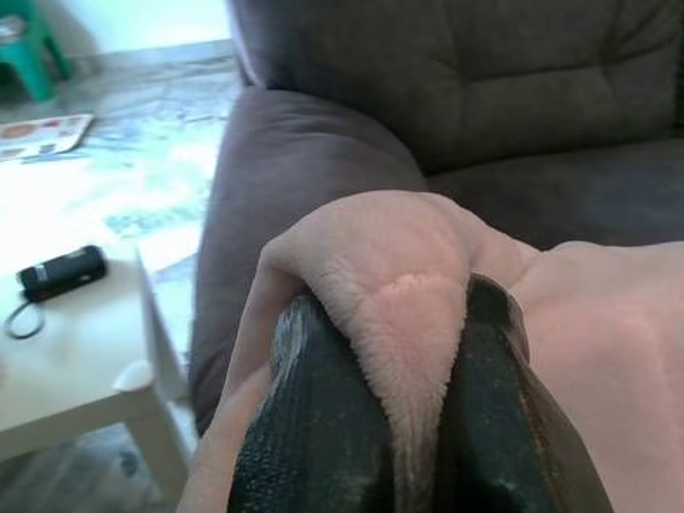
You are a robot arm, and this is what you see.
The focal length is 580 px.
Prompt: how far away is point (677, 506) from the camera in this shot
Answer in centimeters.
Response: Looks like 8.5 centimeters.

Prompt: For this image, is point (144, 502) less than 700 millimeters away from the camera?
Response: no

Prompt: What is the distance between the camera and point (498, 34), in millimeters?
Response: About 834 millimeters.

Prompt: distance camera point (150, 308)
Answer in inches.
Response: The depth is 34.5 inches.

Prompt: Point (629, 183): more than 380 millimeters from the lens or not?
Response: yes

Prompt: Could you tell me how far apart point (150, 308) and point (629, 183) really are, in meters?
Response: My estimate is 0.703 meters.

